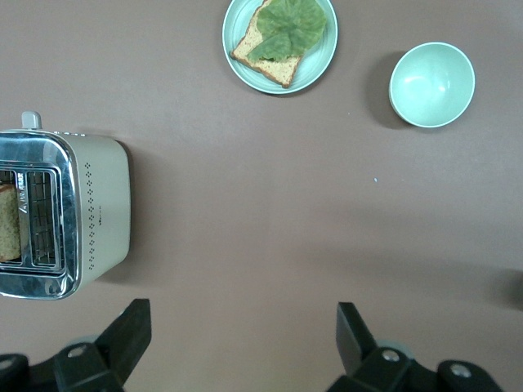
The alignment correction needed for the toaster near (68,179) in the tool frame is 26.7 centimeters to the left and 6.6 centimeters up.
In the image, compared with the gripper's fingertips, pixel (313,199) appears higher.
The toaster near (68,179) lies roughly 39.7 centimeters from the fingertips.
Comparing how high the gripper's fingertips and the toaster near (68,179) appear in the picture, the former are lower.
